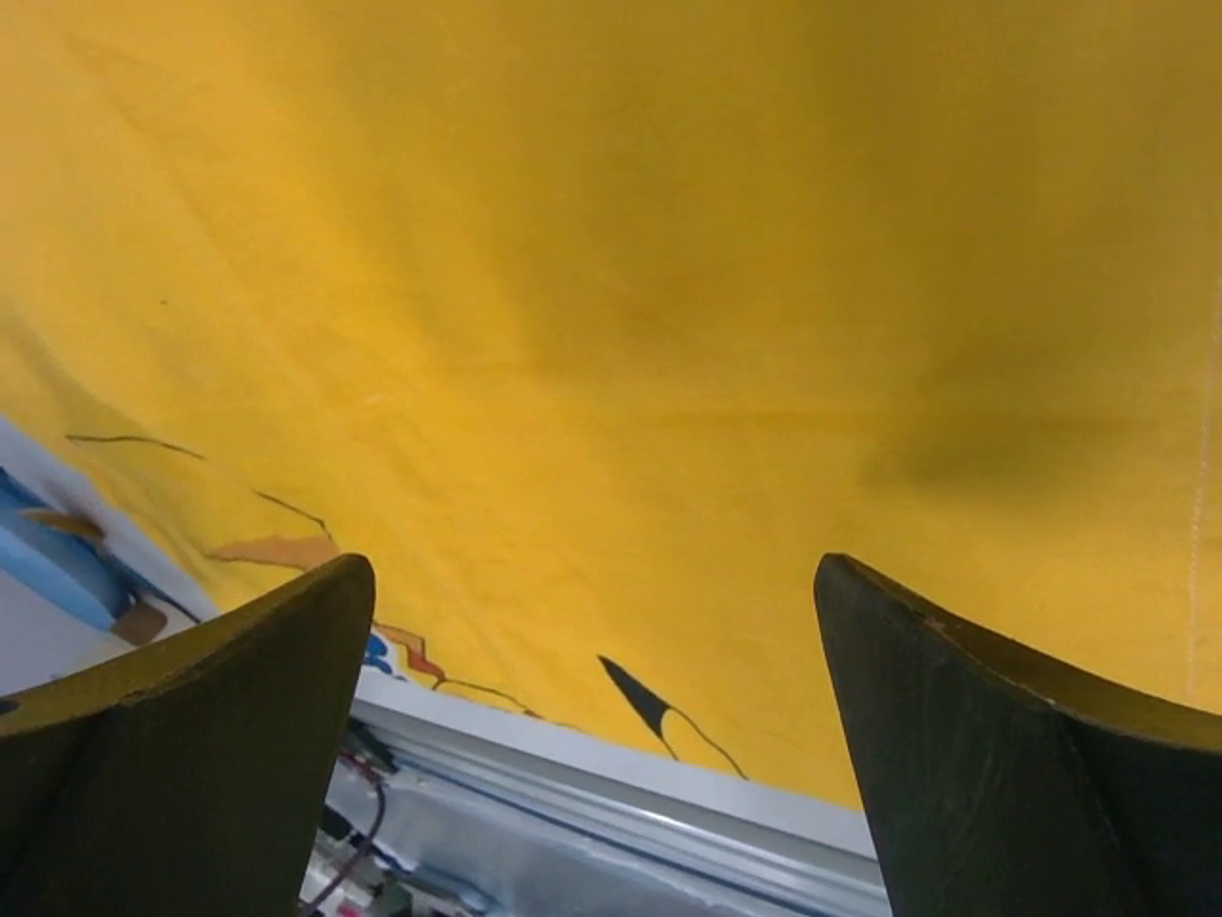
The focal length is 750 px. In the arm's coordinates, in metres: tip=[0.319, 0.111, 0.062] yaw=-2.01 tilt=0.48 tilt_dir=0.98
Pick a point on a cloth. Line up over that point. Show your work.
Cloth: pixel (592, 314)
Where the gripper would land: (676, 436)
Offset right in the picture ~ -0.021 m
Offset up in the picture ~ 0.028 m
Picture right, in the arm's axes = (cos(yaw), sin(yaw)) = (cos(-2.01), sin(-2.01)) = (-0.425, -0.905)
Picture up, in the arm's axes = (-sin(yaw), cos(yaw)) = (0.905, -0.425)
Move = offset right * picture right + offset up * picture up = -0.021 * (-0.425, -0.905) + 0.028 * (0.905, -0.425) = (0.034, 0.007) m
New position = tip + move = (0.319, 0.111) + (0.034, 0.007) = (0.353, 0.118) m
Length of the move = sqrt(0.034**2 + 0.007**2) = 0.035 m
Lined up before the move (within 0.02 m)? 0.035 >= 0.02, so no
